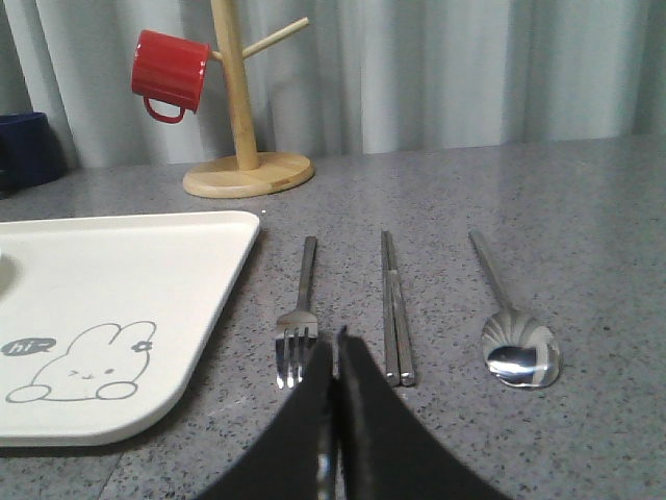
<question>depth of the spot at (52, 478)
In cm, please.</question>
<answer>21.6 cm</answer>
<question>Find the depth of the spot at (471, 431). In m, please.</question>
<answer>0.222 m</answer>
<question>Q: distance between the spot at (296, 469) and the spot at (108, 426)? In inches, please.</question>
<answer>7.2 in</answer>
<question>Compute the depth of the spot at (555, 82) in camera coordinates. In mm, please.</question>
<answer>625 mm</answer>
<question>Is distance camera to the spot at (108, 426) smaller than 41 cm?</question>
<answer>yes</answer>
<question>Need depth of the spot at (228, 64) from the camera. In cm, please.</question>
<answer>53.7 cm</answer>
